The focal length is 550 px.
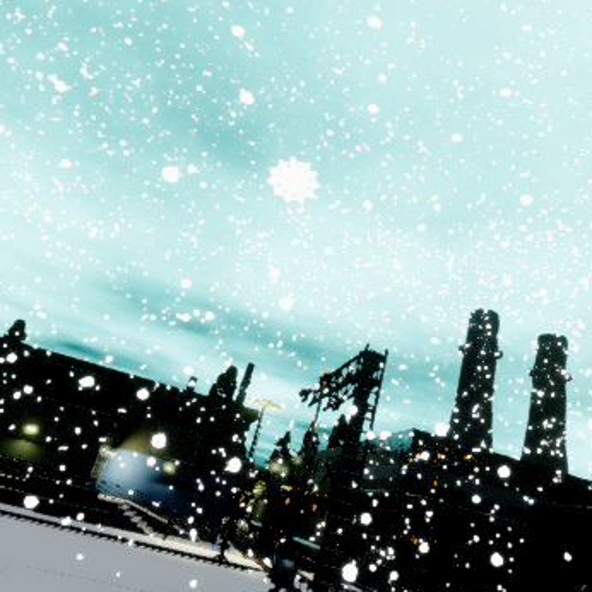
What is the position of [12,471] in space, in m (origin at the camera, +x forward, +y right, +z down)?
(37.82, -17.65, 11.05)

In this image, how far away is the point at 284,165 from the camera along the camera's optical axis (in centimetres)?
167

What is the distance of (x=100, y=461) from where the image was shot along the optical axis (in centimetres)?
4303

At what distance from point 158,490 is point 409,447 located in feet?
68.4

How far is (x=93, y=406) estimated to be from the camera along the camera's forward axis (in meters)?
47.5

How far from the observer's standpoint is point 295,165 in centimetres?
167

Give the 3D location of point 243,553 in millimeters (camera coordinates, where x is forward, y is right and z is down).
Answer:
(41334, -3419, 18549)

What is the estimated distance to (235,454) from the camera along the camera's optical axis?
48216 mm

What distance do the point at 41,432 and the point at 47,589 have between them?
26103mm

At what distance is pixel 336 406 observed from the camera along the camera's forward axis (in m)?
27.0

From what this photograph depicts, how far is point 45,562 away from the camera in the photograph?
20.5m

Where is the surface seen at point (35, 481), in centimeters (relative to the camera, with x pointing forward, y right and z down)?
(3546, -1528, 1102)

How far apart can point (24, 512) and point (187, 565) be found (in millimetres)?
10387

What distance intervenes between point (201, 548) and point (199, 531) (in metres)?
10.00

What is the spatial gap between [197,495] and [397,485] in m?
16.8

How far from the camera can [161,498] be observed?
153 feet

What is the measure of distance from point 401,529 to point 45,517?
22314 millimetres

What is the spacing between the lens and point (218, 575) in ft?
91.0
